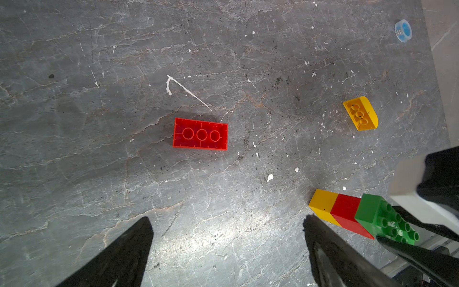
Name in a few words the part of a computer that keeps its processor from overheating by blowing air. The cooling fan
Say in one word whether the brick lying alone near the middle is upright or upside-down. Upside-down
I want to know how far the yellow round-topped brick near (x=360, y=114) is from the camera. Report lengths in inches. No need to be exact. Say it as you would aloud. twelve inches
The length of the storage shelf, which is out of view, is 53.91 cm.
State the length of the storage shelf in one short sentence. The storage shelf is 53.91 cm long.
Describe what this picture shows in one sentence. Colourful toy bricks lie on a grey, stone-patterned surface, with dark gripper fingers at the bottom edge and a row of yellow, red and green bricks at the lower right.
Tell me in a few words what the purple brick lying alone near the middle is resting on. That brick is red; it's on a grey surface.
